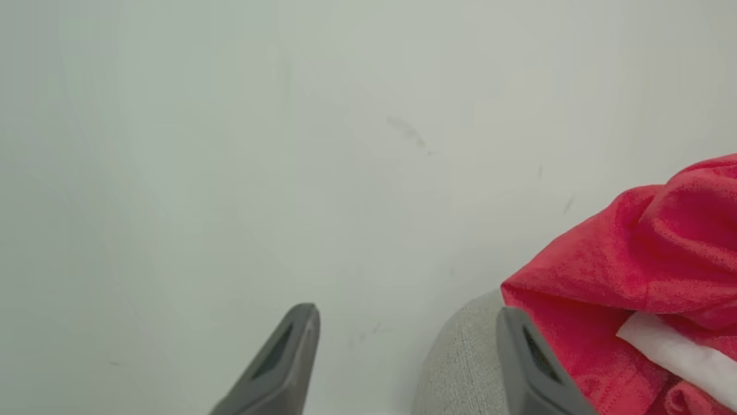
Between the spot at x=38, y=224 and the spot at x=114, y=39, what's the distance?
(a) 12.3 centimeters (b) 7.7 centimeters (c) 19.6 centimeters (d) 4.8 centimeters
c

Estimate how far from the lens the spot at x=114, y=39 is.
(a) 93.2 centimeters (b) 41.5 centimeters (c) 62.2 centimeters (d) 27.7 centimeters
b

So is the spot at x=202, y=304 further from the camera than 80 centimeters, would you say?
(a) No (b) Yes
a

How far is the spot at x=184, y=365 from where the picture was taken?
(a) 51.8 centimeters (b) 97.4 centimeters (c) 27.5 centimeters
a

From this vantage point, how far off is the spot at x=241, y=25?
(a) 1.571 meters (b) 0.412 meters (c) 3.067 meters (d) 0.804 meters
b

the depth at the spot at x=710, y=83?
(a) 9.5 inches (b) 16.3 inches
b

